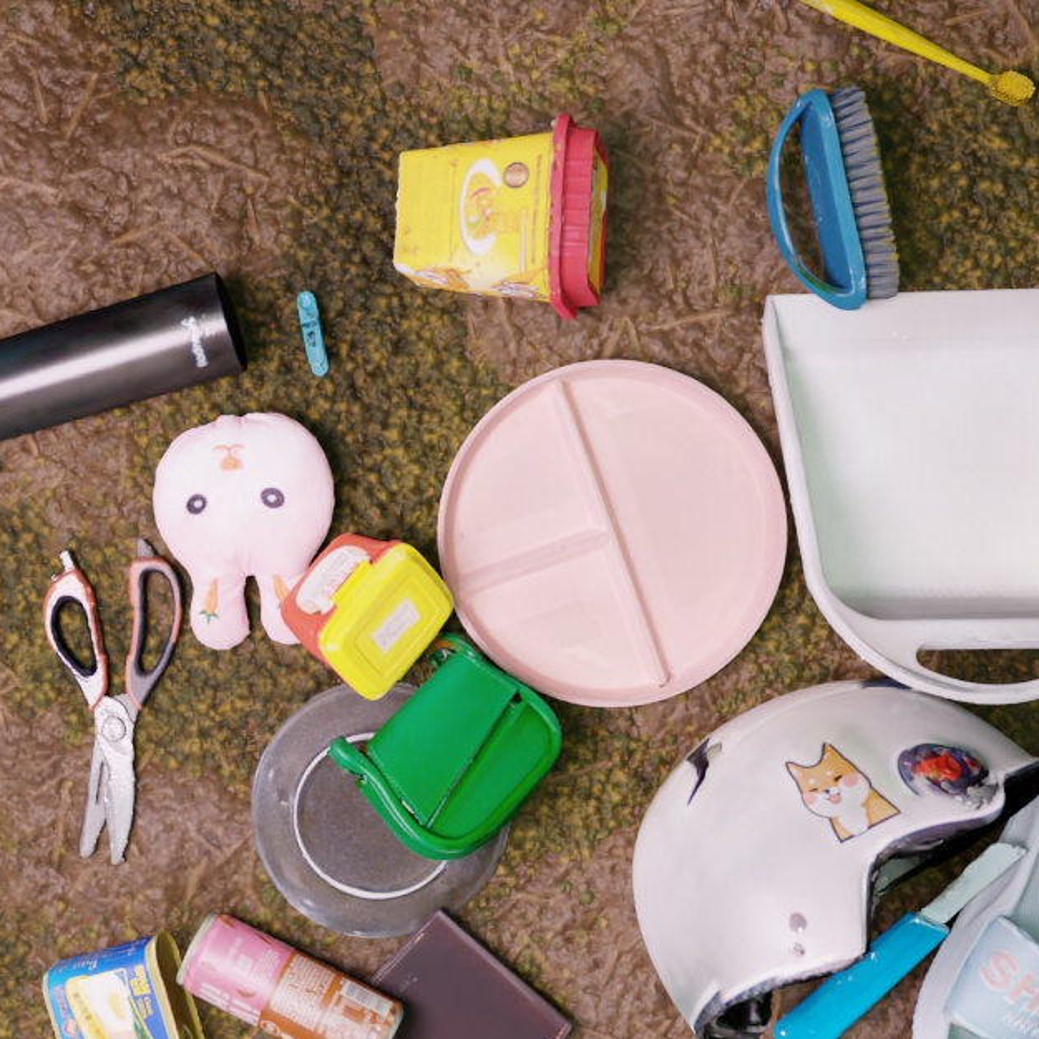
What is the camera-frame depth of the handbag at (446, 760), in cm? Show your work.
Opposite edges: (388, 829), (530, 688)
Actual size across the view ≈ 13.1 cm
Size in the image = sqrt((530 - 388)^2 + (829 - 688)^2) = 200 px
Focal length ≈ 1520 px
Distance from the camera = focal length * actual size / size in the image = 1520 * 13.1 / 200 = 99.6 cm
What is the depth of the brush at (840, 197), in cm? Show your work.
Opposite edges: (808, 91), (849, 310)
Actual size across the view ≈ 14.4 cm
Size in the image = sqrt((849 - 808)^2 + (310 - 91)^2) = 223 px
Distance from the camera = focal length * actual size / size in the image = 1520 * 14.4 / 223 = 98.2 cm
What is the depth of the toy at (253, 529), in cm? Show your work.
Opposite edges: (227, 415), (227, 650)
Actual size across the view ≈ 15.7 cm
Size in the image = 650 - 415 = 235 px
Distance from the camera = focal length * actual size / size in the image = 1520 * 15.7 / 235 = 101.5 cm
